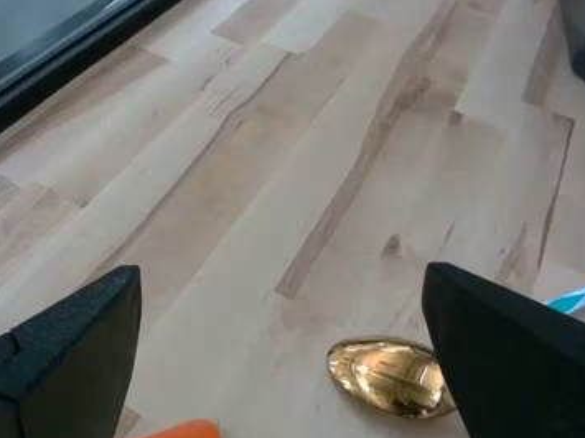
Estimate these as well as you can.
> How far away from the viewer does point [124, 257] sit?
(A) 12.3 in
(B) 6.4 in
A
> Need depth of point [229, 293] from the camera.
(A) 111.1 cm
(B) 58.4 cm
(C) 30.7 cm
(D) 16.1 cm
C
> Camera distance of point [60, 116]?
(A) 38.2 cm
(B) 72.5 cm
A
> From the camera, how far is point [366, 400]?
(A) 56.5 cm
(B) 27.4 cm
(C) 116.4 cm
B
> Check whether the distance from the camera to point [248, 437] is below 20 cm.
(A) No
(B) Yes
A
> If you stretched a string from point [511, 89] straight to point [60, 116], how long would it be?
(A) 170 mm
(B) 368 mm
B
